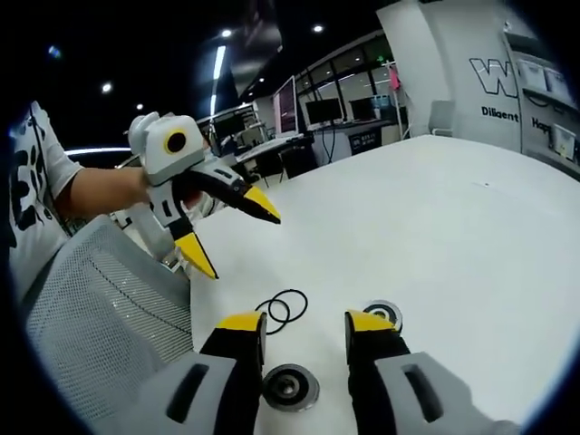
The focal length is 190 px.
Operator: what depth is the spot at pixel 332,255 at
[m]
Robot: Approx. 0.242 m
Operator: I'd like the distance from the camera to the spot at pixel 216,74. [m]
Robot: Approx. 2.511 m
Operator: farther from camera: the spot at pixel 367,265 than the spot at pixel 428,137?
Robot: Nope
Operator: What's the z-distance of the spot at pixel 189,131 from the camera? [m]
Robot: Approx. 0.165 m
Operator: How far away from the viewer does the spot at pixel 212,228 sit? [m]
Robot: Approx. 0.422 m
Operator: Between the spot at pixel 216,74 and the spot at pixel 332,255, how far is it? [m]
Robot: Approx. 3.907 m
